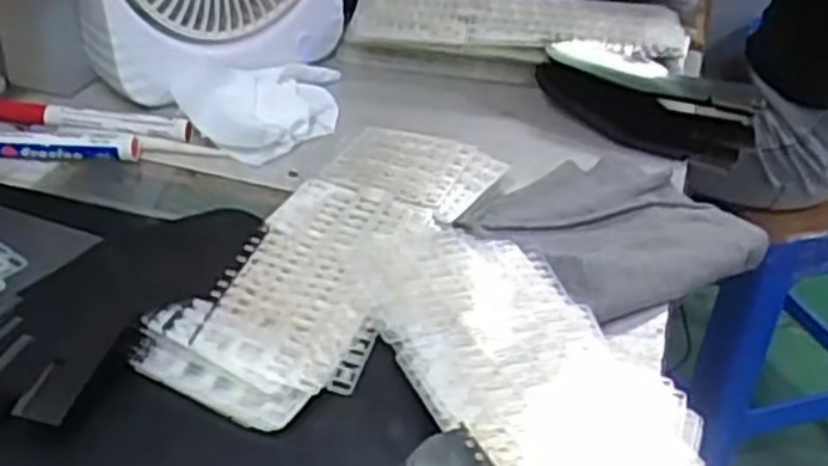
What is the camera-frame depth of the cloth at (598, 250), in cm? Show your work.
Edges: (465, 224), (767, 246)
Actual size across the view ≈ 17.9 cm
Apparent size = √((767 − 465)² + (246 − 224)²) = 303 px
Focal length ≈ 870 px
Distance from the camera = focal length × actual size ÷ apparent size = 870 × 17.9 ÷ 303 = 51.4 cm
